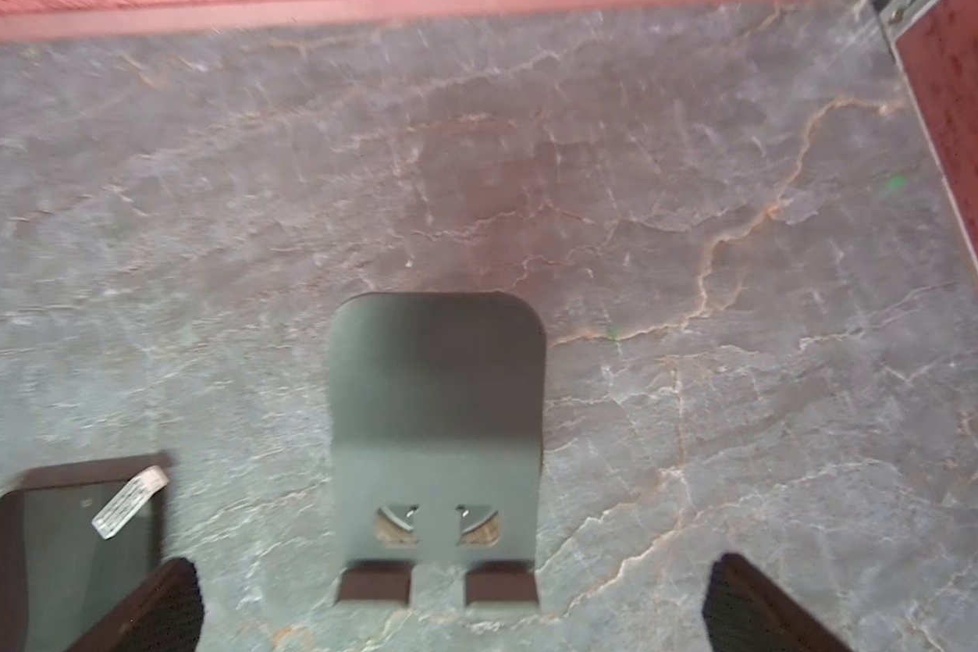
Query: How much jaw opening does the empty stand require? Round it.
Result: 3 inches.
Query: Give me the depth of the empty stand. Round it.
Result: 7 inches.
